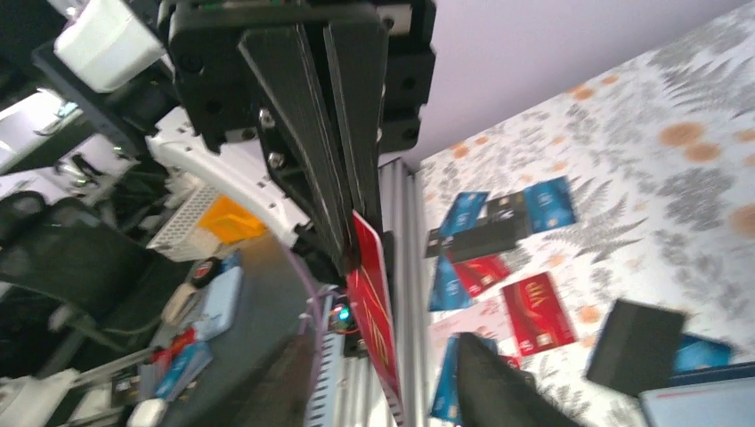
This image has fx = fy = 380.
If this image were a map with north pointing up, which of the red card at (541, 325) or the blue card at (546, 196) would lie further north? the blue card
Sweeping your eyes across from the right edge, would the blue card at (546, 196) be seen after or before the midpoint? before
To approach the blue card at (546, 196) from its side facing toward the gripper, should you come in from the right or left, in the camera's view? left
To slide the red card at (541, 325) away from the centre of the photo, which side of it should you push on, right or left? left
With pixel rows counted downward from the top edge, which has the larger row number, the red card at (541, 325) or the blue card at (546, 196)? the red card
